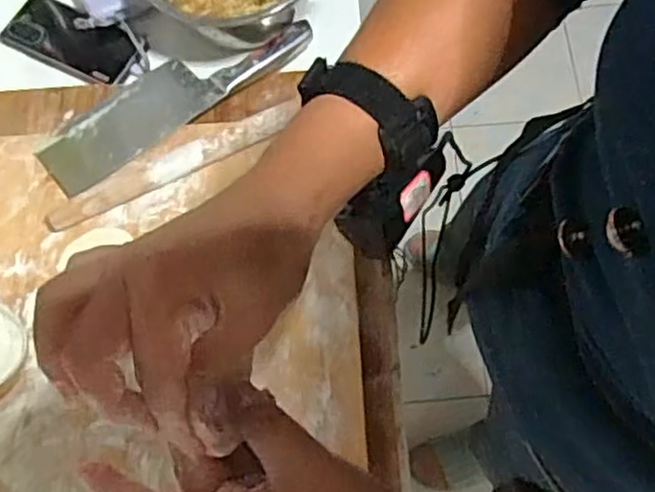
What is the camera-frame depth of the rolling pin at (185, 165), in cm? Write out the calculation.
Opposite edges: (46, 222), (297, 107)
Real size across the view ≈ 27.6 cm
Size in the image = sqrt((297 - 46)^2 + (222 - 107)^2) = 276 px
Focal length ≈ 700 px
Distance from the camera = focal length * real size / size in the image = 700 * 27.6 / 276 = 70.0 cm
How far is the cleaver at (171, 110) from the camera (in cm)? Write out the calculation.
Opposite edges: (53, 179), (305, 20)
Real size across the view ≈ 32.1 cm
Size in the image = sqrt((305 - 53)^2 + (179 - 20)^2) = 298 px
Distance from the camera = focal length * real size / size in the image = 700 * 32.1 / 298 = 75.4 cm
